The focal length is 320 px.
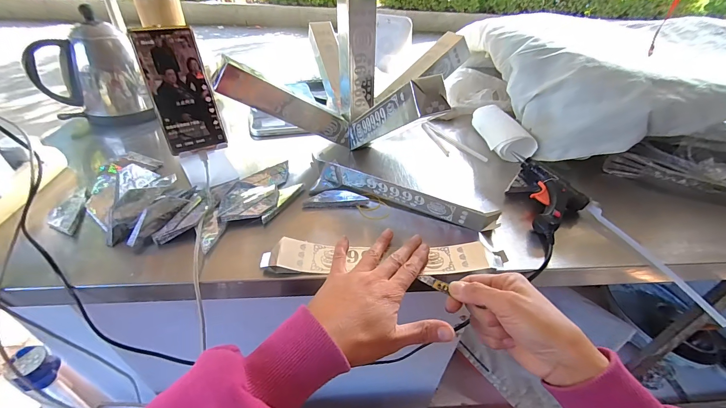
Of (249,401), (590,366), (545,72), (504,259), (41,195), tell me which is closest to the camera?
(249,401)

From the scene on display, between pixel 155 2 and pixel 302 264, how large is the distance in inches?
23.69

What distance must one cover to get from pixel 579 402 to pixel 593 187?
16.67 inches

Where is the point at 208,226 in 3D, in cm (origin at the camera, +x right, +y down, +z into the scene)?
(-18.3, 2.7, 37.6)

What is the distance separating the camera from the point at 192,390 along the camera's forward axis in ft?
0.69

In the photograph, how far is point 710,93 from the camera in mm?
451

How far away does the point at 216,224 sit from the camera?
0.38m

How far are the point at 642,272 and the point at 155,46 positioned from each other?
0.65m

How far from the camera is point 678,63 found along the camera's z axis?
661mm

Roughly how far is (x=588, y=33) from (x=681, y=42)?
0.693 feet

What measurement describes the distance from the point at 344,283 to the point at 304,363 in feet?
0.28

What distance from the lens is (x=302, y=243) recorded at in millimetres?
359

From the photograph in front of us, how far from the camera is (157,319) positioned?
1.687 ft

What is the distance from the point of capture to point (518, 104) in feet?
1.81

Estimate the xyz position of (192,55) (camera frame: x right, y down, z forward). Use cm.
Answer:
(-22.1, -19.3, 41.1)

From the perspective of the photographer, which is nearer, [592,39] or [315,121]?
[315,121]

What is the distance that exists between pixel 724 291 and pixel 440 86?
66.9cm

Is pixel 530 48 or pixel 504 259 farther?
pixel 530 48

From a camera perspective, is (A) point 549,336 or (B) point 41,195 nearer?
(A) point 549,336

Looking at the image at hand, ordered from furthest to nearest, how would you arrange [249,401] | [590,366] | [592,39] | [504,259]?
[592,39]
[504,259]
[590,366]
[249,401]

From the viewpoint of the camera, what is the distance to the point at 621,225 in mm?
580

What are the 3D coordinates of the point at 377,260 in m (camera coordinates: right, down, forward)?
(0.015, 0.061, 0.344)

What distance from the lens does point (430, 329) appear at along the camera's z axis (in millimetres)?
287
